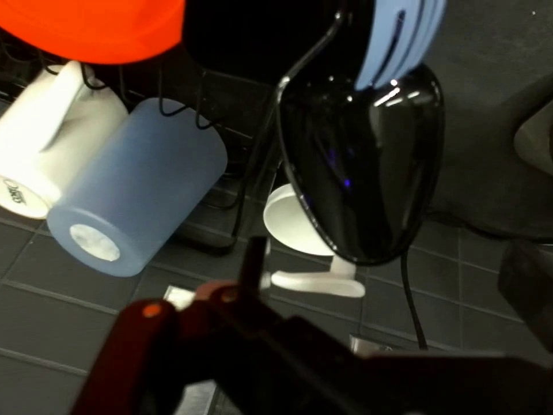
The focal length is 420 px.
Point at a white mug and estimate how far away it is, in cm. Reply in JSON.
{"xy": [26, 161], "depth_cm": 28.1}
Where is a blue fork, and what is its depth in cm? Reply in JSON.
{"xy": [400, 40], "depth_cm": 11.6}
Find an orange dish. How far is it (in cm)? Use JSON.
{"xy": [95, 29], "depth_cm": 24.6}
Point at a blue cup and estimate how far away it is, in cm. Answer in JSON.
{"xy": [140, 184], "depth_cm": 29.2}
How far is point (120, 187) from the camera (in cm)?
28.2
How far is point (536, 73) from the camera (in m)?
0.319
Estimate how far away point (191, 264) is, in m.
0.367
